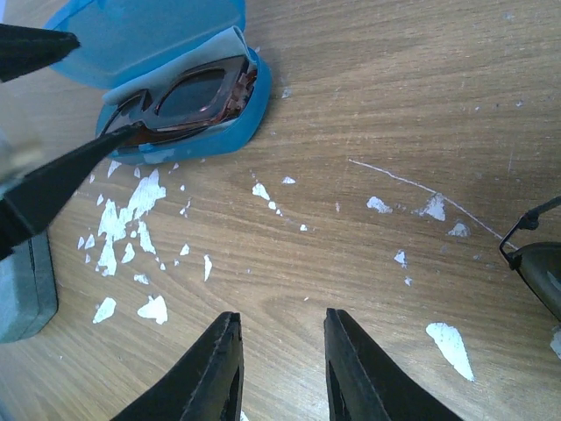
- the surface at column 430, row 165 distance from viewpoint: 0.139 meters
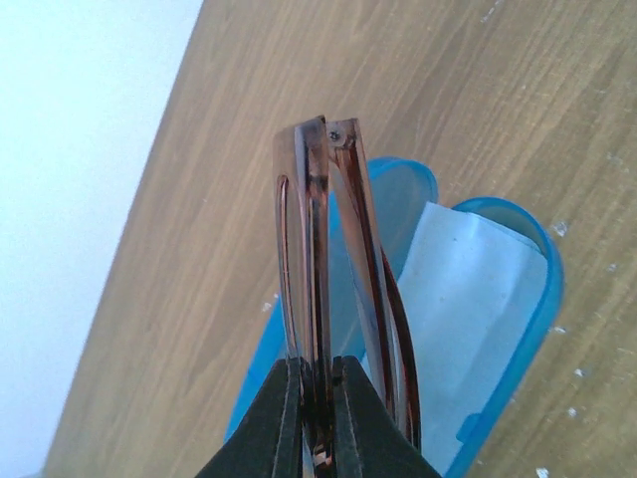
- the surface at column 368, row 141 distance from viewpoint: 0.226 meters
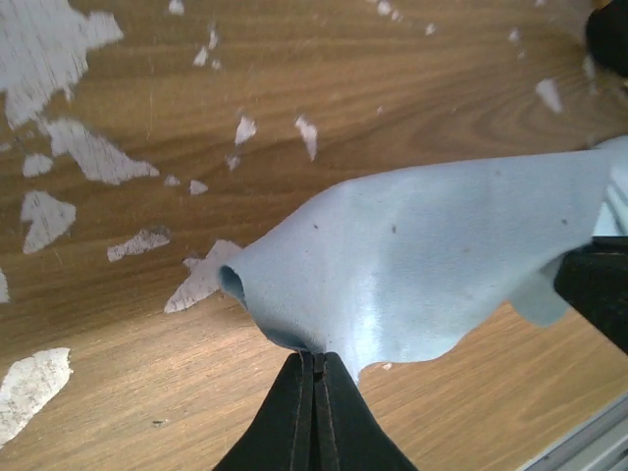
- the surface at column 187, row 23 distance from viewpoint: 0.119 meters
